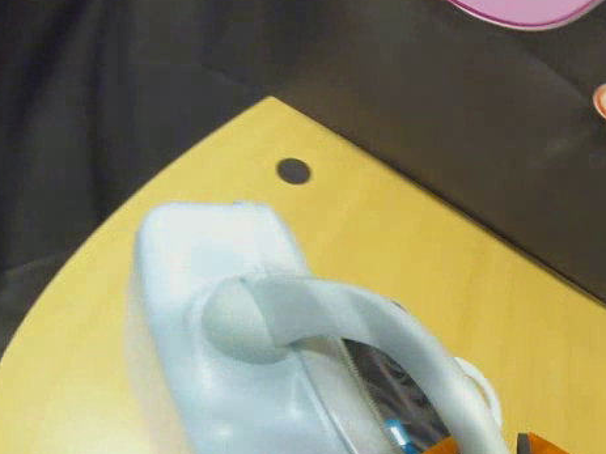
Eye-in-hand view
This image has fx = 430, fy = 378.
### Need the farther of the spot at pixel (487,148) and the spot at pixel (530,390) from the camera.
the spot at pixel (487,148)

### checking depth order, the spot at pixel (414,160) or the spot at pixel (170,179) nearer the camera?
the spot at pixel (170,179)

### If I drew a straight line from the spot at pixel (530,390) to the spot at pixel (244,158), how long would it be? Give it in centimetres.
approx. 55.3 centimetres

